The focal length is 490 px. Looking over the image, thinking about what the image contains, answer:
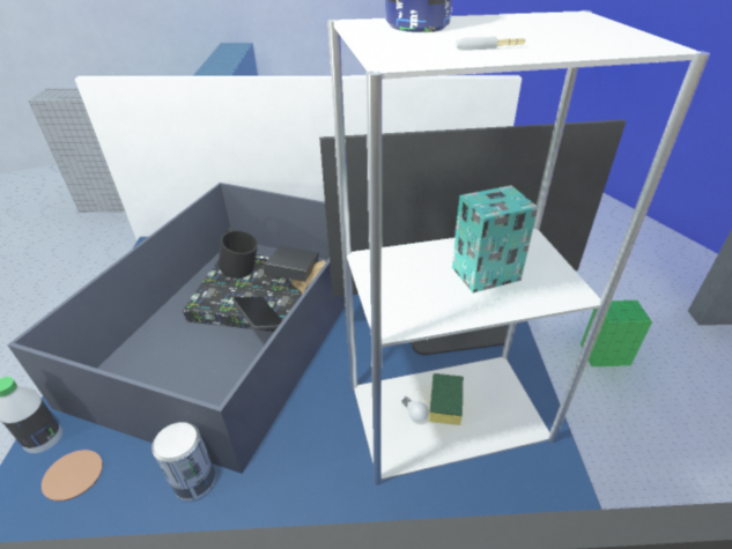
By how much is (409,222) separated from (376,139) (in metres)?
0.475

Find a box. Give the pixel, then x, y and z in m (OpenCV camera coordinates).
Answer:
(291, 264), at (-0.162, -0.023, 1.092)

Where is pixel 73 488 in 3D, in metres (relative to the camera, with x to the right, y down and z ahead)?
(-0.466, 0.342, 0.799)

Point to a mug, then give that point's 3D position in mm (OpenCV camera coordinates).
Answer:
[234, 260], at (-294, -31, 1115)

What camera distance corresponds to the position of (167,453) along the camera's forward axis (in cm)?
71.0

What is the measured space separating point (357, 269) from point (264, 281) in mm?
493

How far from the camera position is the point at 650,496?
5.210 feet

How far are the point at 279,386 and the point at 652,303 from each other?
7.133 feet

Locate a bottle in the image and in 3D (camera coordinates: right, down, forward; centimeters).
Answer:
(26,415), at (-54.3, 22.6, 80.8)

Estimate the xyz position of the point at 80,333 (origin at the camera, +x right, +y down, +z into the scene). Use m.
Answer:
(-0.535, 0.111, 0.947)

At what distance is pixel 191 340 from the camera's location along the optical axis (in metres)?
1.056

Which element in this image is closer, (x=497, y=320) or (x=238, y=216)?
(x=497, y=320)

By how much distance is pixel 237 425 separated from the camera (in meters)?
0.764

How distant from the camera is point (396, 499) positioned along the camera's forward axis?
0.767 meters

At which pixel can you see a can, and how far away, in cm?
(184, 460), 71.3 cm

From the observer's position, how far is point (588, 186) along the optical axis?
90.2 centimetres

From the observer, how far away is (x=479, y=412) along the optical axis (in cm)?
88.6

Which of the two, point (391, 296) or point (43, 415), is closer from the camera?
point (391, 296)

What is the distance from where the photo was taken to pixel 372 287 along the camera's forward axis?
530 millimetres

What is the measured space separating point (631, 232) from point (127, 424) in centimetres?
83.7

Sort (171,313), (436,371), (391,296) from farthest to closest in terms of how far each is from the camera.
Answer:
(171,313), (436,371), (391,296)
